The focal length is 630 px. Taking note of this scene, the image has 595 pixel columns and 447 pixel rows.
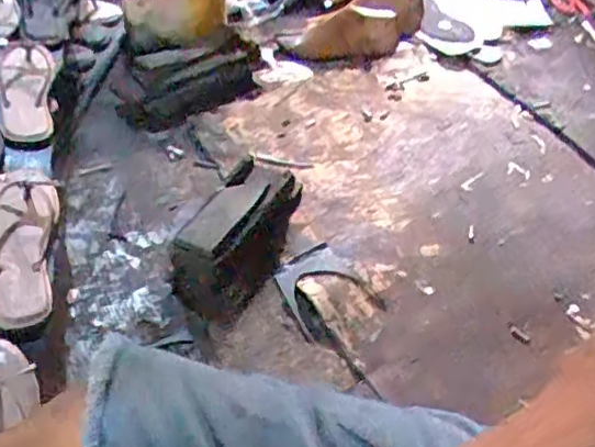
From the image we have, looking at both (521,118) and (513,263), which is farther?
(521,118)

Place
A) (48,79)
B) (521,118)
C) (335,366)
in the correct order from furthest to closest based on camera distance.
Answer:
(521,118) > (48,79) > (335,366)

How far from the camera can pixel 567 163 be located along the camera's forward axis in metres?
1.030

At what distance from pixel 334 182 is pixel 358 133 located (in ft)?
0.443

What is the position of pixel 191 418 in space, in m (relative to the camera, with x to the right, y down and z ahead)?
(-0.079, 0.145, 0.462)

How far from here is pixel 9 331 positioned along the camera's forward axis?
2.128 feet

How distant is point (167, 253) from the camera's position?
797 mm

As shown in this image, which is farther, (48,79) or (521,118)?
(521,118)

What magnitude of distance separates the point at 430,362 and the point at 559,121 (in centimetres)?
54.8

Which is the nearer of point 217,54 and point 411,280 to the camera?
point 411,280

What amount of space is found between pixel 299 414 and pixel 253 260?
1.182 feet

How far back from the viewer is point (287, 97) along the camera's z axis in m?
1.070

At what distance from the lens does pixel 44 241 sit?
730mm

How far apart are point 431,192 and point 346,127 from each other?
0.618 feet

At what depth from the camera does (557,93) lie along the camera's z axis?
112.8 cm

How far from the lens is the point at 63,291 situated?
759 millimetres

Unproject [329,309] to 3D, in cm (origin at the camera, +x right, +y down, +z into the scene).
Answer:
(3.9, 10.4, 76.9)

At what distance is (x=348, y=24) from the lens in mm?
1134

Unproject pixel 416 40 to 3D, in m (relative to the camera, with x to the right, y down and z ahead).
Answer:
(0.213, -0.330, 1.175)

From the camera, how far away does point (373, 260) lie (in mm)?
827

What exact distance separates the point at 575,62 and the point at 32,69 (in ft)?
3.088

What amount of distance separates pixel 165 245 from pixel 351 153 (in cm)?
33.9

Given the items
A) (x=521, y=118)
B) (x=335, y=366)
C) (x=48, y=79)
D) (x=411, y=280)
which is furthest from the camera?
(x=521, y=118)
